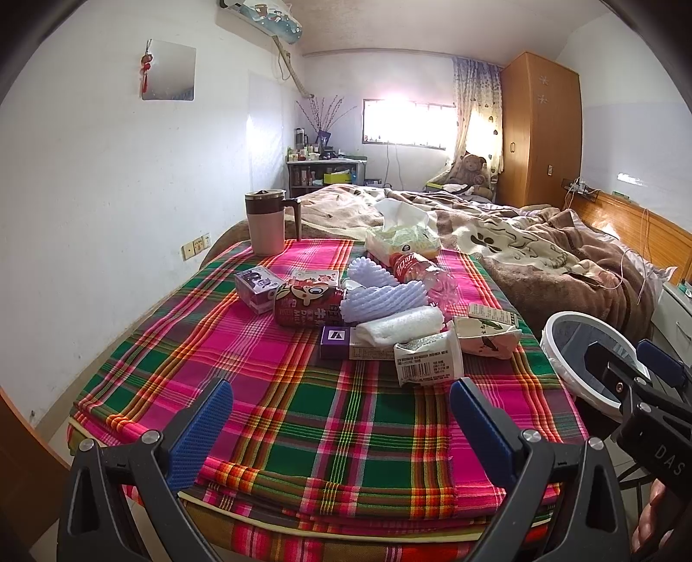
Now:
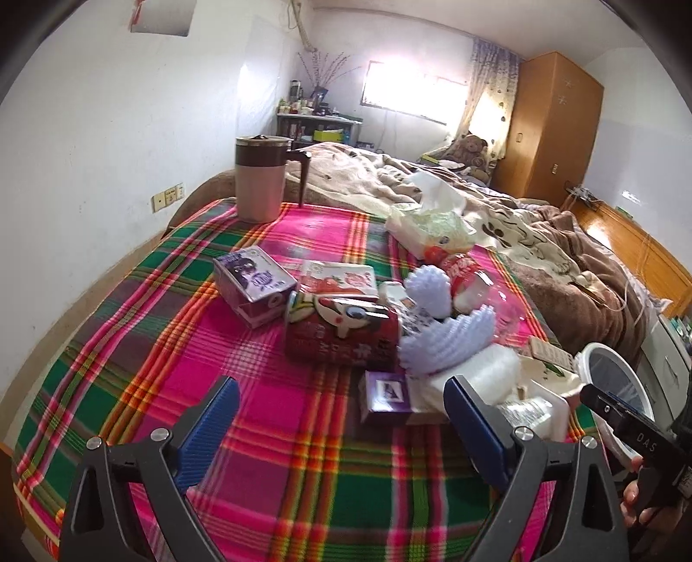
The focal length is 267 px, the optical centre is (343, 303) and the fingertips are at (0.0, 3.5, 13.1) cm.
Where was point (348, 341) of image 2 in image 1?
[311, 308]
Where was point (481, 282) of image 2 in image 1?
[424, 270]
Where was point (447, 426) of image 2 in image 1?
[386, 362]
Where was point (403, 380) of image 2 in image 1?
[348, 330]
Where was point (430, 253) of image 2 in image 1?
[391, 259]
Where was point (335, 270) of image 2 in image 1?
[313, 274]
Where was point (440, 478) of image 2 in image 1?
[373, 392]
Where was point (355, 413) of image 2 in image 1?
[317, 352]
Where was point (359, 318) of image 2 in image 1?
[317, 293]
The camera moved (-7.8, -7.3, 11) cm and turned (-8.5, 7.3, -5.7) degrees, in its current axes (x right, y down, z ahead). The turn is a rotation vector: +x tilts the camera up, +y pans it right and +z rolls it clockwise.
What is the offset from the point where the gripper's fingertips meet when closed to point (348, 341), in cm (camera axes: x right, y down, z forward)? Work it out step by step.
Match in image 1: (311, 308)
Lens distortion: small
Corrected for the turn = (311, 308) rotated by (8.5, -7.3, 5.7) degrees = (277, 263)
Parallax in y = 263 - 341 = -78 px
Pixels from centre = 263 - 303 = -40 px
Depth = (focal length * move down - pixels from centre * move ahead) / parallax = (267 * (-7.3) - (-40) * 11) / (-78) = (-1949.1 - (-440)) / (-78) = -1509.1 / (-78) = 19.3 cm
Right of the camera = (x - centre x) * depth / focal length = (348 - 343) * 19.3 / 267 = 0.4 cm
Down from the camera = (y - centre y) * depth / focal length = (341 - 303) * 19.3 / 267 = 2.7 cm
From the fingertips = (right, down, depth) - fingertips = (0.4, 2.7, 19.3) - (0.0, 3.5, 13.1) = (0.4, -0.8, 6.2) cm
If I closed now, would that point be between the fingertips? no
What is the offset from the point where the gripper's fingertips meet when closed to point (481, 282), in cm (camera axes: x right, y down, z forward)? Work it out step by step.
Match in image 1: (424, 270)
Lens distortion: too large to triangulate
Depth ~ 25.5 cm
Right of the camera ~ 14.6 cm
Down from the camera ~ -2.2 cm
From the fingertips = (right, down, depth) - fingertips = (14.6, -2.2, 25.5) - (0.0, 3.5, 13.1) = (14.6, -5.7, 12.4) cm
If I closed now, would that point be between the fingertips? no
